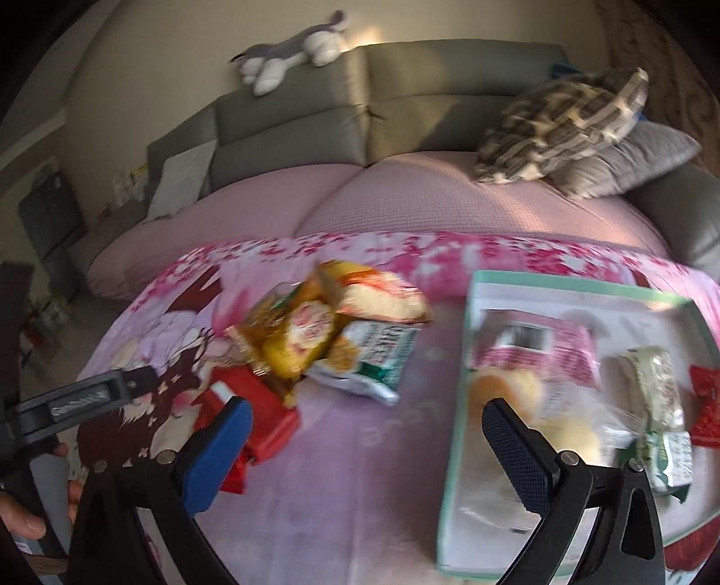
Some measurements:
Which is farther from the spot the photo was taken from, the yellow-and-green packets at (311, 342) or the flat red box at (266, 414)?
yellow-and-green packets

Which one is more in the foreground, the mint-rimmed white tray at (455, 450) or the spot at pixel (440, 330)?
mint-rimmed white tray at (455, 450)

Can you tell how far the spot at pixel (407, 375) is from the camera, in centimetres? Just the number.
20.1

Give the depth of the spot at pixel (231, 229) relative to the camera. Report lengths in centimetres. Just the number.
55.1

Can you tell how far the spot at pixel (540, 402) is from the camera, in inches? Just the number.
5.1

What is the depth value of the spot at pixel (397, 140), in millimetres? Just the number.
755

